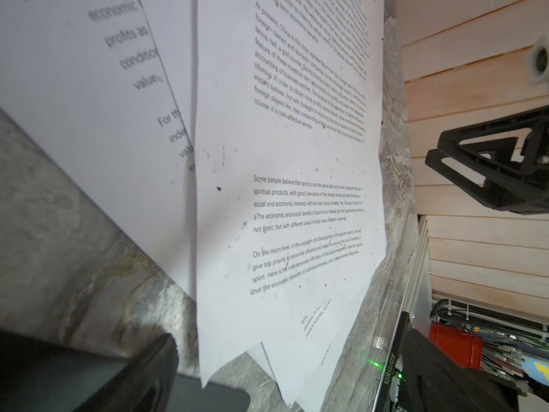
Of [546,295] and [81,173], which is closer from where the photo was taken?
[81,173]

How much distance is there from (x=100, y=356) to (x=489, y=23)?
1.584 ft

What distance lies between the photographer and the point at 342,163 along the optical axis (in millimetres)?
200

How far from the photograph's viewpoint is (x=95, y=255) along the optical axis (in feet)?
0.262

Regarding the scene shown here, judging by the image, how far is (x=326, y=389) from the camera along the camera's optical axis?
204mm

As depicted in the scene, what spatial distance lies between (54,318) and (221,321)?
0.064 metres

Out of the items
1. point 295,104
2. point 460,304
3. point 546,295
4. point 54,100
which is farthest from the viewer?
point 460,304

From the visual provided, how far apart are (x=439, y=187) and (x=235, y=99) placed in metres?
0.496

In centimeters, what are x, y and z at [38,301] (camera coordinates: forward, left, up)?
(7.1, 6.8, -2.6)

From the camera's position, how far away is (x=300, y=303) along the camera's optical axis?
0.544 feet

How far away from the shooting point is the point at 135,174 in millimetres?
87

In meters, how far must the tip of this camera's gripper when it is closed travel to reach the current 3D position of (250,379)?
0.061

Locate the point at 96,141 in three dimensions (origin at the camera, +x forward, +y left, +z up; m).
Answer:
(0.079, 0.057, 0.019)

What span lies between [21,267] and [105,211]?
2.4 cm

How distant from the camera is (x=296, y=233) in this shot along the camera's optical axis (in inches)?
6.21

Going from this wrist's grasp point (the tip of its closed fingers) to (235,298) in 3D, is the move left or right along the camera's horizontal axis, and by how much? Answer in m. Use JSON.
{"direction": "left", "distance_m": 0.025}

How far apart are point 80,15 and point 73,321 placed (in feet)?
0.289

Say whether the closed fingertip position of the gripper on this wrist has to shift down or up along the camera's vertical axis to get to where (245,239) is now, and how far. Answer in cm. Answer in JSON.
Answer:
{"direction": "up", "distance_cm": 3.6}

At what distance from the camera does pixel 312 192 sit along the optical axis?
0.554 feet

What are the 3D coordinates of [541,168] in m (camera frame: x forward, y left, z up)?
(0.152, -0.190, 0.025)

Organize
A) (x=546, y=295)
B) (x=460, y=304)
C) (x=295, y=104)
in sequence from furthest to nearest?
1. (x=460, y=304)
2. (x=546, y=295)
3. (x=295, y=104)

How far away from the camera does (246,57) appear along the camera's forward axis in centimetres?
11.9

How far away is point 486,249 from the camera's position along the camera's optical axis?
47.5 centimetres

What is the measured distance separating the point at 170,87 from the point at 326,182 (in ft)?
0.405

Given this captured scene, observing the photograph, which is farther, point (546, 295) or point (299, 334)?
point (546, 295)

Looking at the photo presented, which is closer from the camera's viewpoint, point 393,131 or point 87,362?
point 87,362

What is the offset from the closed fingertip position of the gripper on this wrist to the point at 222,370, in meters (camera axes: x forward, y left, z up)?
(0.026, 0.032, -0.026)
